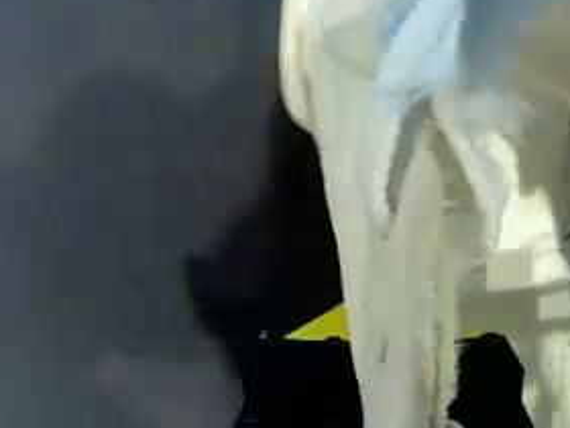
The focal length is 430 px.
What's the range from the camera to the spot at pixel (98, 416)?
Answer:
Looks like 18 centimeters.
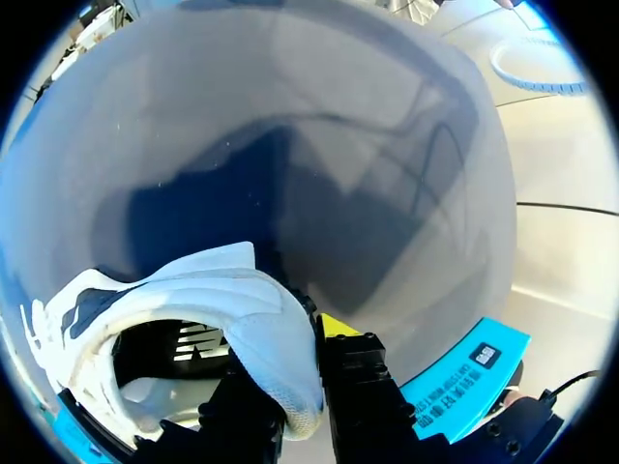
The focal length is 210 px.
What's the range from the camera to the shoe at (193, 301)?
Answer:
Looks like 8 centimeters.
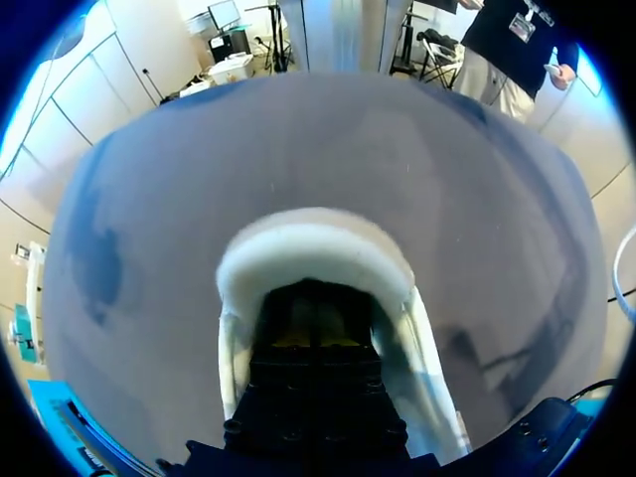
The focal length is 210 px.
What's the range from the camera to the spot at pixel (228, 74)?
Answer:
Looks like 140 centimeters.
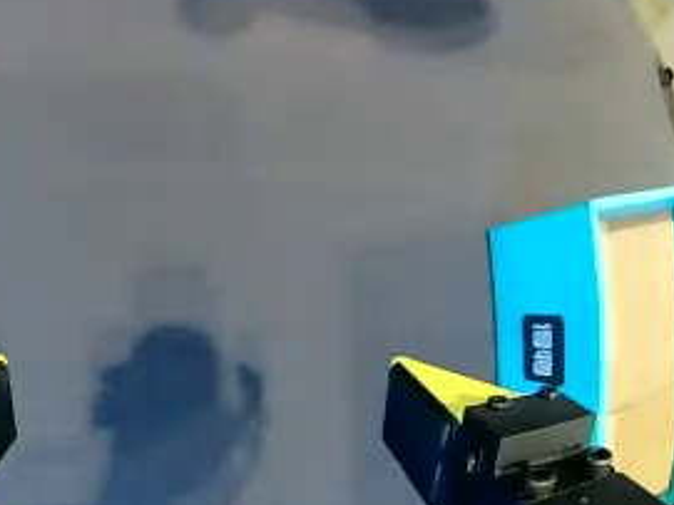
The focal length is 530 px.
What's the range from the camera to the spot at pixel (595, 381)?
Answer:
Looks like 34 centimeters.
